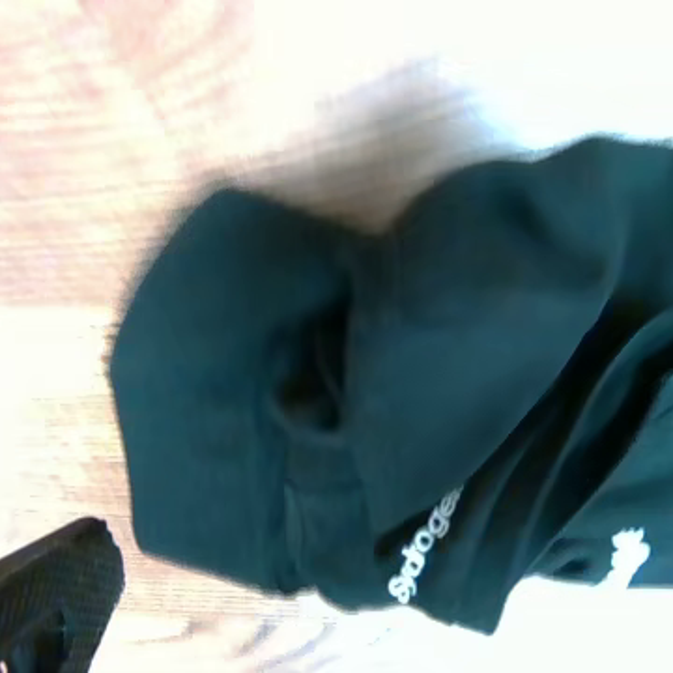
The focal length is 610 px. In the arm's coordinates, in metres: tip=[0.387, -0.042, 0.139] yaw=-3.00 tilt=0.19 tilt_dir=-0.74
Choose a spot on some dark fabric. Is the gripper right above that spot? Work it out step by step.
Dark fabric: at (658, 339)
Where the gripper would land: (445, 333)
Error right in the image ≈ 0.079 m
Error up in the image ≈ -0.007 m
Image right, in the arm's axes = (cos(yaw), sin(yaw)) = (cos(-3.00), sin(-3.00)) = (-0.990, -0.141)
Image up, in the arm's axes = (-sin(yaw), cos(yaw)) = (0.141, -0.990)
Move = error right × image right + error up × image up = 0.079 × (-0.990, -0.141) + (-0.007) × (0.141, -0.990) = (-0.079, -0.004) m
Target = tip + move = (0.387, -0.042) + (-0.079, -0.004) = (0.308, -0.046) m
Distance to move = √((-0.079)² + (-0.004)²) = 0.079 m
Lined up (within 0.02 m)? 0.079 ≥ 0.02, so no
